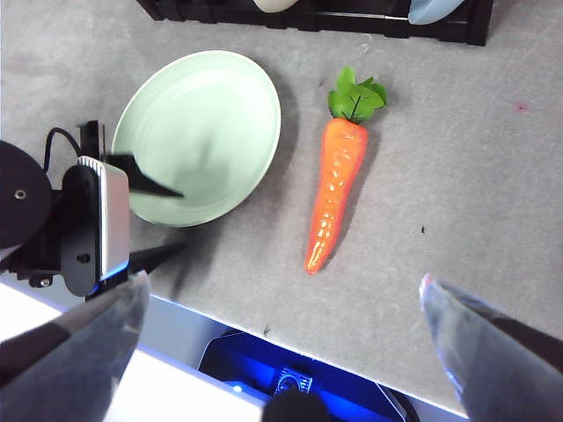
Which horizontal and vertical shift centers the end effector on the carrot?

Slide 5.8cm to the right and 3.6cm up.

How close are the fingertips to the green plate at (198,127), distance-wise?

Roughly 35.3cm.

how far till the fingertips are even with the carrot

Still 23.9cm.

